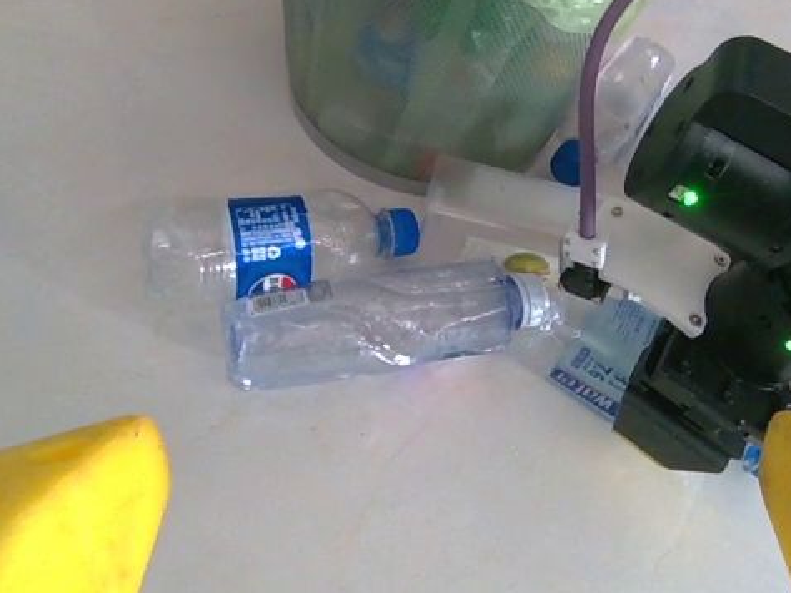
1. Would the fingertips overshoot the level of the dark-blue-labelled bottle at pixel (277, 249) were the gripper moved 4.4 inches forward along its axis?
no
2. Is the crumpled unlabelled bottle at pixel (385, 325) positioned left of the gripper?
yes
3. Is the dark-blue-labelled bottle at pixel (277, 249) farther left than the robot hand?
yes
